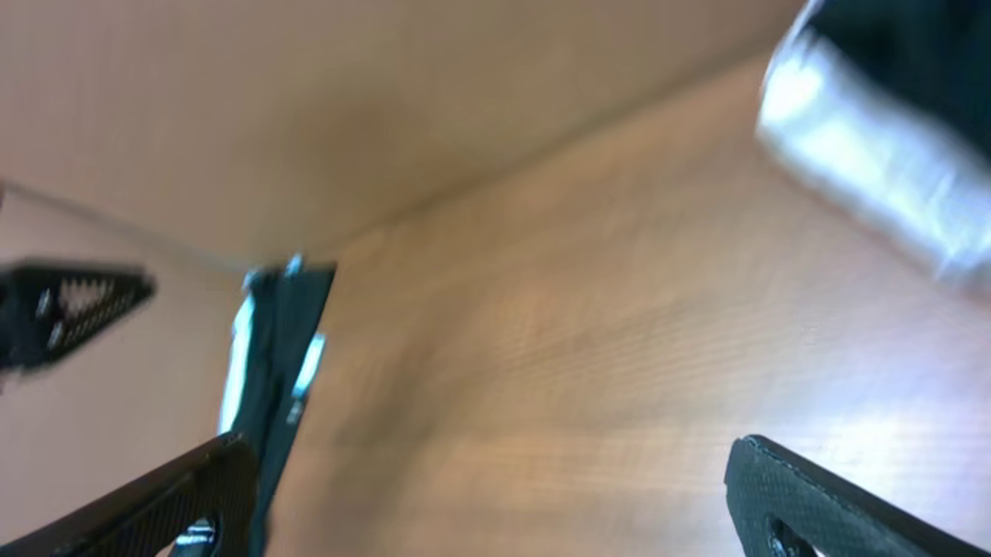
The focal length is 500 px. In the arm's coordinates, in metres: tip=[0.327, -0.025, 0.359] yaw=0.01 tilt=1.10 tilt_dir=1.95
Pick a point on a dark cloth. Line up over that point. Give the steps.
Dark cloth: at (917, 41)
Where the gripper would land: (802, 551)
Gap right in the image ≈ 0.156 m
Gap up in the image ≈ 0.250 m
Image right, in the arm's axes = (cos(yaw), sin(yaw)) = (cos(0.01), sin(0.01)) = (1.000, 0.010)
Image up, in the arm's axes = (-sin(yaw), cos(yaw)) = (-0.010, 1.000)
Move = gap right × image right + gap up × image up = 0.156 × (1.000, 0.010) + 0.250 × (-0.010, 1.000) = (0.153, 0.252) m
New position = tip + move = (0.327, -0.025) + (0.153, 0.252) = (0.480, 0.227) m
Length of the move = √(0.153² + 0.252²) = 0.295 m
Already lined up (within 0.02 m)? 0.295 ≥ 0.02, so no
